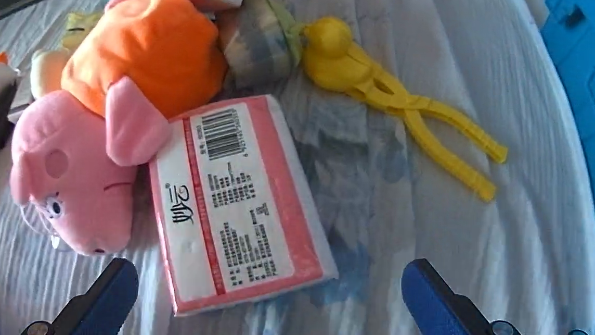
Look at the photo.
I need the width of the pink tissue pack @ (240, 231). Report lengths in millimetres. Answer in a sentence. A grasp on the pink tissue pack @ (240, 231) requires a jaw opening of about 83 millimetres.
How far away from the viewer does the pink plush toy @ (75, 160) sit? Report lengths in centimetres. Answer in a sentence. Along the camera's viewing axis, the pink plush toy @ (75, 160) is 16.8 centimetres out.
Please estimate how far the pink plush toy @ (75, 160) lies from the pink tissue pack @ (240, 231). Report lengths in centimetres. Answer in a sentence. The segment joining the pink plush toy @ (75, 160) and the pink tissue pack @ (240, 231) has a length of 10.8 centimetres.
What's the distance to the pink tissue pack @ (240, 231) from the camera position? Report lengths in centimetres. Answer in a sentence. The camera is separated from the pink tissue pack @ (240, 231) by 15.8 centimetres.
